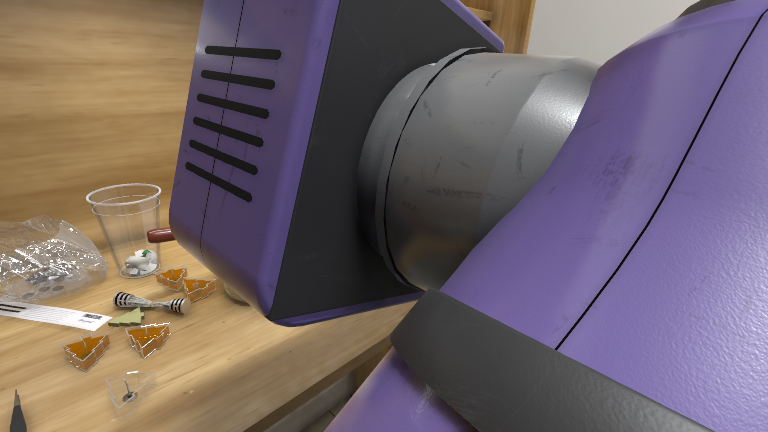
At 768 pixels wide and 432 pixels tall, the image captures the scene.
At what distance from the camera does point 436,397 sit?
0.289 feet

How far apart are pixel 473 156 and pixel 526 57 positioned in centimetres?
5.4

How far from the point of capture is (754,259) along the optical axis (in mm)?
74

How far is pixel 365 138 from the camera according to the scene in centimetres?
17.4

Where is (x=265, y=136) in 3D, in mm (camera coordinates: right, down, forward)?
(-48, -32, 158)

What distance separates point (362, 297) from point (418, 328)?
0.103 meters

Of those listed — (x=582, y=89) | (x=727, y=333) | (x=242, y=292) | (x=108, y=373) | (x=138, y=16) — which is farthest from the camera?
(x=138, y=16)

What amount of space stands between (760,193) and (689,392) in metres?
0.044

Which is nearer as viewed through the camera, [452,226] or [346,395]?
[452,226]

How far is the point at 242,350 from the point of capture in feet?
1.495

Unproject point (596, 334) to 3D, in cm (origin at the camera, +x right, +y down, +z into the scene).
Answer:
(4.2, 2.4, 7.8)

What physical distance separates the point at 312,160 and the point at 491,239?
0.076 meters

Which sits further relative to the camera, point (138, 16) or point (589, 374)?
point (138, 16)

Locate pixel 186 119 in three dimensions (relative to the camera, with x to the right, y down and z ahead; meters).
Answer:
(-0.104, -0.051, 0.206)

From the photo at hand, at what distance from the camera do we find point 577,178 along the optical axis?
10.8 cm

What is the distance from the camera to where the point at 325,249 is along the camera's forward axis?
17.7cm

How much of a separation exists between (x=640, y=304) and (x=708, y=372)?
0.015 meters

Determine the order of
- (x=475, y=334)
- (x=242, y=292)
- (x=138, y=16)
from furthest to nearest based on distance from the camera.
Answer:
(x=138, y=16) > (x=242, y=292) > (x=475, y=334)

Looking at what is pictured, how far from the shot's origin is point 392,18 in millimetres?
165

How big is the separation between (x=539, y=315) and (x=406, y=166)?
0.264ft

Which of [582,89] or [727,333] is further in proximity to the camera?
[582,89]

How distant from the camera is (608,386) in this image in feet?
0.226

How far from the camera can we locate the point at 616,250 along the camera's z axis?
3.46 inches
